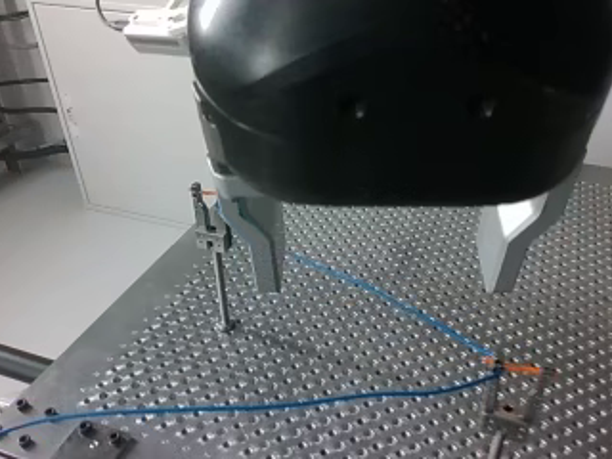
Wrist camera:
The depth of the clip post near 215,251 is 21.8 in.
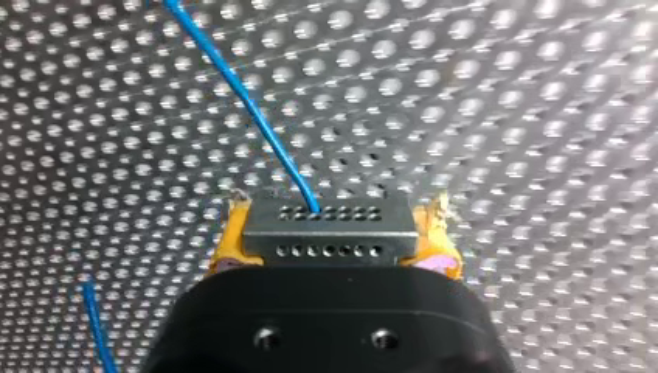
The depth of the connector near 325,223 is 4.7 in.
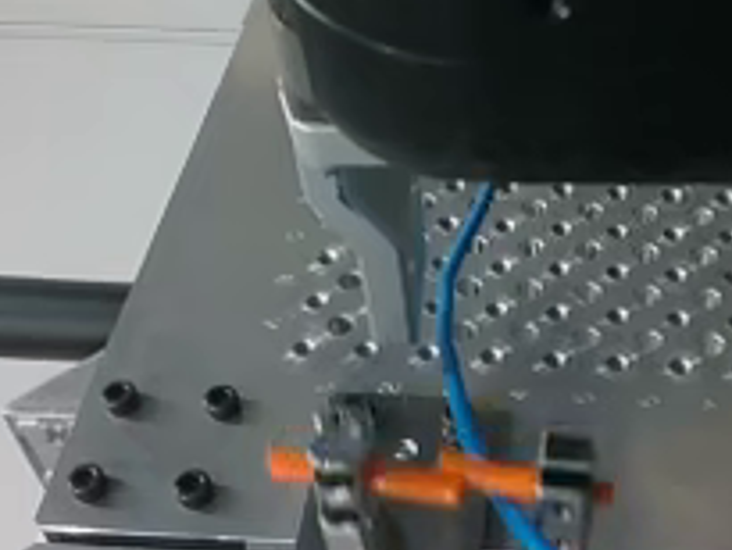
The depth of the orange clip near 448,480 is 4.9 in.
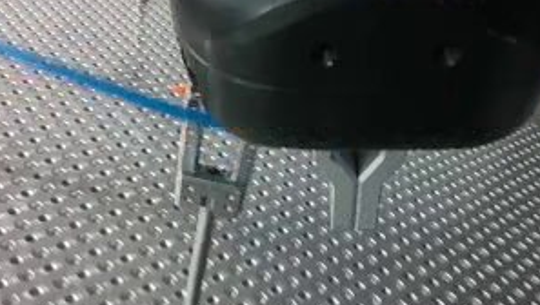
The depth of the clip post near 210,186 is 9.9 in.
